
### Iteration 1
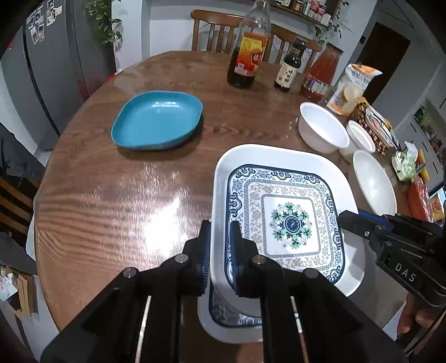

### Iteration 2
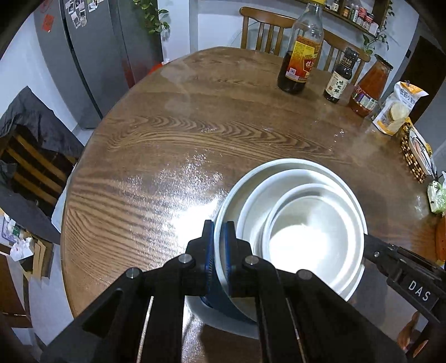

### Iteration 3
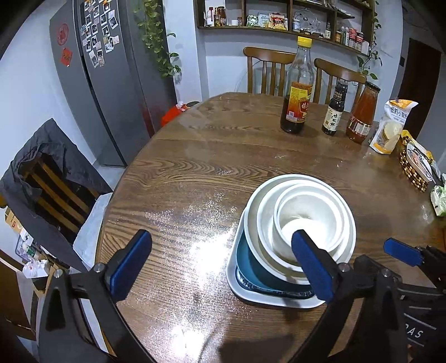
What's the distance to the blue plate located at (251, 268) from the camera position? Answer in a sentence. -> By my estimate, the blue plate located at (251, 268) is 19.3 cm from the camera.
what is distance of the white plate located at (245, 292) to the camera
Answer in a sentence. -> The range from the camera to the white plate located at (245, 292) is 17.3 cm.
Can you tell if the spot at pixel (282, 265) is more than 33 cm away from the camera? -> No.
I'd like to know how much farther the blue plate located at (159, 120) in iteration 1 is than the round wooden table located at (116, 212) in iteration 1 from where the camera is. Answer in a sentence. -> With the round wooden table located at (116, 212) in iteration 1 set to zero depth, the blue plate located at (159, 120) in iteration 1 sits at 7.6 cm.
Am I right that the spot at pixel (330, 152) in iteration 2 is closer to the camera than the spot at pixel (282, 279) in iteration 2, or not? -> No.
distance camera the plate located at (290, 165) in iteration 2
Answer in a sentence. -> The plate located at (290, 165) in iteration 2 appears at a camera distance of 13.8 cm.
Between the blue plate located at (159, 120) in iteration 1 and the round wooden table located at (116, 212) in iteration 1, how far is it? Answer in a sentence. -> Going straight from the round wooden table located at (116, 212) in iteration 1 to the blue plate located at (159, 120) in iteration 1 covers 15.5 cm.
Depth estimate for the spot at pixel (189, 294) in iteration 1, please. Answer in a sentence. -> Seen from the camera, the spot at pixel (189, 294) in iteration 1 lies at a depth of 6.8 cm.
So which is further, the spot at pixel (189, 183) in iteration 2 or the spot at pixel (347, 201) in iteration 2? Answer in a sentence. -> Seen from the camera, of the spot at pixel (189, 183) in iteration 2 and the spot at pixel (347, 201) in iteration 2 the further one is the spot at pixel (189, 183) in iteration 2.
